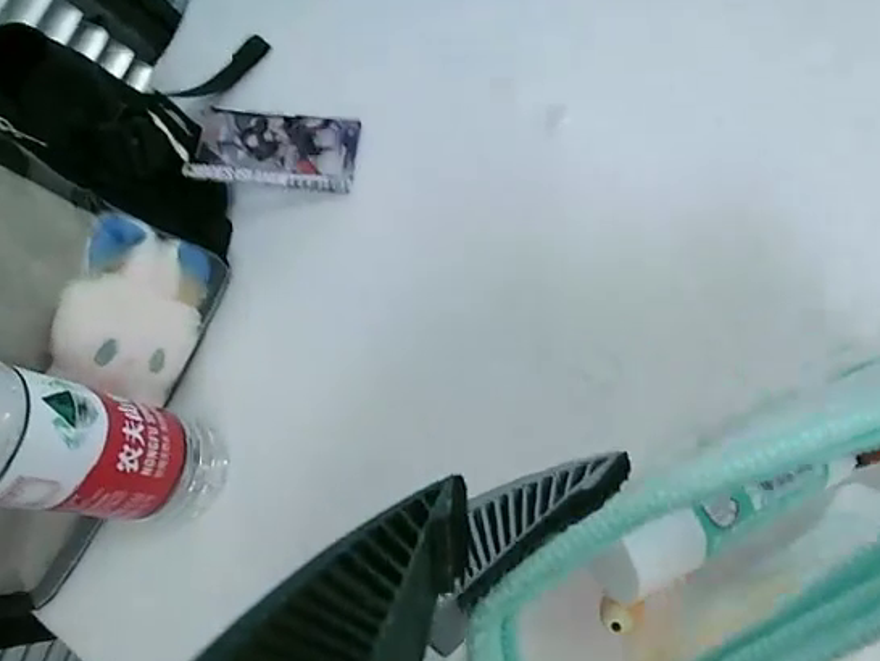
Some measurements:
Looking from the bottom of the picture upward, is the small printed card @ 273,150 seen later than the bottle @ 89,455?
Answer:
yes
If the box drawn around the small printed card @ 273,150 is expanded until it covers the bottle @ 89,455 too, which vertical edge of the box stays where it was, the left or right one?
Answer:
right
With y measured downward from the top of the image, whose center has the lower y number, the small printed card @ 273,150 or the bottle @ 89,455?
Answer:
the small printed card
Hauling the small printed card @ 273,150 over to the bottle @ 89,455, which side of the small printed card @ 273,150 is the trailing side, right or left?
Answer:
right
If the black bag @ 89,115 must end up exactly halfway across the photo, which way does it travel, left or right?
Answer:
right
